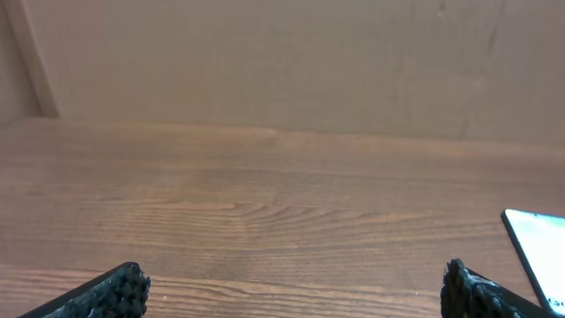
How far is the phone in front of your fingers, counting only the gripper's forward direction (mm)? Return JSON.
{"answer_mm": 169}
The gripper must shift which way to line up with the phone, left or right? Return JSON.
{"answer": "right"}
